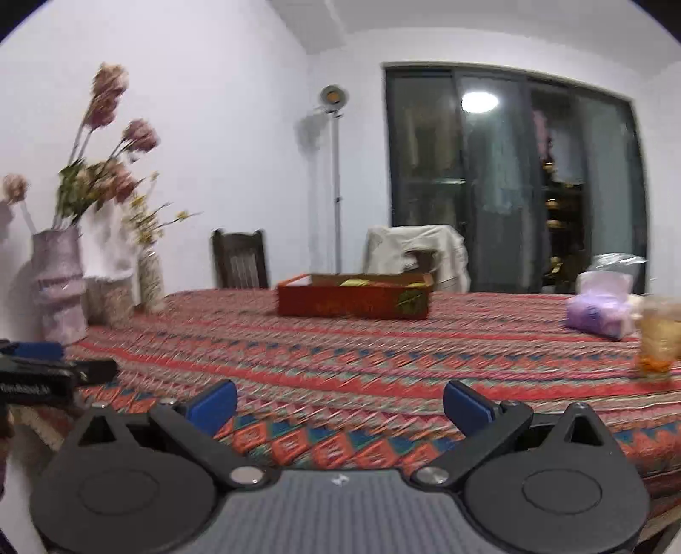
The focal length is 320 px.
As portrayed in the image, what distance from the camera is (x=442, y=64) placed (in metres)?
1.788

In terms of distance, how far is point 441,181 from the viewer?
2.143 m

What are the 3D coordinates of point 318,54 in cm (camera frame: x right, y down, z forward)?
(-18.9, -205.1, 196.1)

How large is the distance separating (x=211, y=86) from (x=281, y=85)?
79.3 centimetres

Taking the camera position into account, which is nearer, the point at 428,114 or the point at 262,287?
the point at 262,287

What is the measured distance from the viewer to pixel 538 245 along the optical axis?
6.613ft

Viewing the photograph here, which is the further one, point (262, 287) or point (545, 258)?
point (545, 258)

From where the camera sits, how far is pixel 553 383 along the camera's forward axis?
305mm

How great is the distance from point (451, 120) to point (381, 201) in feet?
2.899

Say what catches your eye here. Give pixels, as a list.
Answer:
- glass cup [658,341]

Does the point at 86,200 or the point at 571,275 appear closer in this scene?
the point at 86,200

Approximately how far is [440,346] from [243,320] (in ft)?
1.329

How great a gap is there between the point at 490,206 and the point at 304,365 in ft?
7.195

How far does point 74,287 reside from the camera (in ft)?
1.530

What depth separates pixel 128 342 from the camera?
0.486m

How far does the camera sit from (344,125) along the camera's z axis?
2.071 m

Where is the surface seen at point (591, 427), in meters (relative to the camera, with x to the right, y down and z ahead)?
(0.071, 0.034, 0.064)

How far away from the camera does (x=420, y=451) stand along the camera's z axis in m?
0.224
